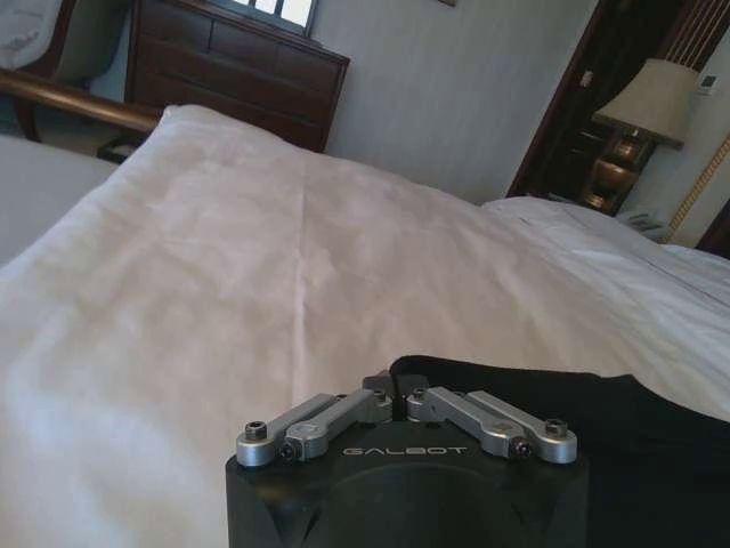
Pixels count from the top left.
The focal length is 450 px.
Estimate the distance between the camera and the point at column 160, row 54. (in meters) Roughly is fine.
2.4

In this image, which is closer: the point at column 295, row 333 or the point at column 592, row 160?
point at column 295, row 333

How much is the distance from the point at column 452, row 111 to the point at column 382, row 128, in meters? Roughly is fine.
0.5

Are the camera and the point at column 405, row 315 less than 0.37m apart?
No.

